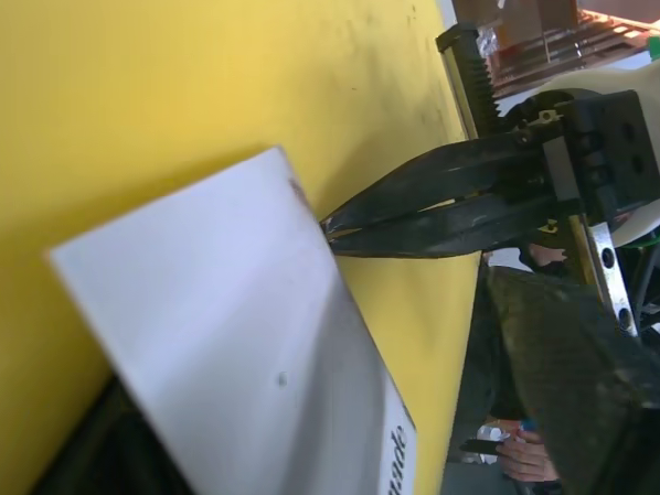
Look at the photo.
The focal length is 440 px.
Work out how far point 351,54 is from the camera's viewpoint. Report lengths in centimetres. 15.2
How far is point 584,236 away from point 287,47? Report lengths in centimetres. 10.1
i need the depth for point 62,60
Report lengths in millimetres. 61
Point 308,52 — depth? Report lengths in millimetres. 124
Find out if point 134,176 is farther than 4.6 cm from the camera Yes.
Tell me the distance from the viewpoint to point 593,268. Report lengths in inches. 5.2
